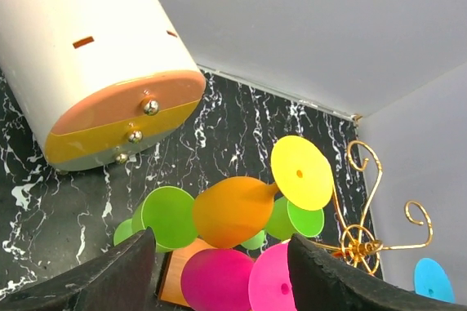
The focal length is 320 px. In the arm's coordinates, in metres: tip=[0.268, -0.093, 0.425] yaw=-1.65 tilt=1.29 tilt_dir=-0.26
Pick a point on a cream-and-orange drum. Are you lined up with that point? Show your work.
Cream-and-orange drum: pixel (103, 77)
Spot straight below the gripper: (78, 293)
Offset right in the image ~ -0.045 m (as if seen from straight overhead; perspective puts the point's pixel right of the landing spot)
Offset up in the image ~ 0.198 m
Image right, in the arm's axes = (cos(yaw), sin(yaw)) = (cos(-1.65), sin(-1.65)) = (-0.079, -0.997)
Image up, in the arm's axes = (-sin(yaw), cos(yaw)) = (0.997, -0.079)
Move = offset right * image right + offset up * image up = -0.045 * (-0.079, -0.997) + 0.198 * (0.997, -0.079) = (0.201, 0.029) m
Goal = tip + move = (0.268, -0.093) + (0.201, 0.029) = (0.469, -0.064) m
Distance to move = sqrt(0.201**2 + 0.029**2) = 0.203 m
Lined up (within 0.02 m)? 0.203 >= 0.02, so no
